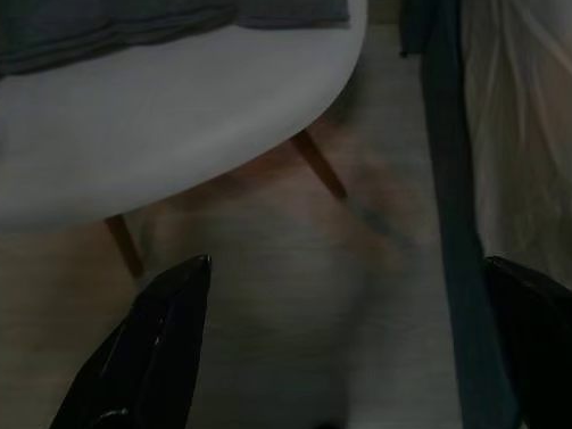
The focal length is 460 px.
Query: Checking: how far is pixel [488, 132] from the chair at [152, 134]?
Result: 33.8 cm
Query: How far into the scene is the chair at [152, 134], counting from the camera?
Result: 39.3 cm
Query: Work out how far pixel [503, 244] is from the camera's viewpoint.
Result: 44.8 cm
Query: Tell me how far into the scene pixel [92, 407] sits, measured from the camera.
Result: 6.7 cm
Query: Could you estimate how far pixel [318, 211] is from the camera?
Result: 81.1 cm
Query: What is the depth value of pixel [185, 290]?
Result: 9.1 cm
